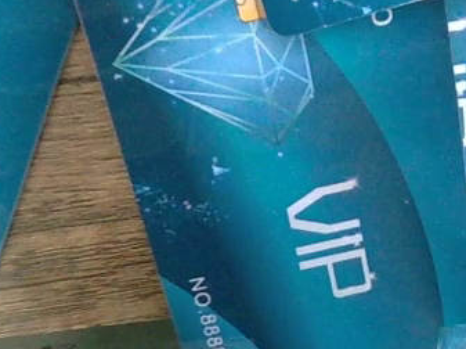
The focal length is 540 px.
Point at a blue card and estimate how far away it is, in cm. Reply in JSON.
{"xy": [297, 175], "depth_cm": 8.8}
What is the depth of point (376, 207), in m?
0.090
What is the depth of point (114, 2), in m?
0.079
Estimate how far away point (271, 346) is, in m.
0.096
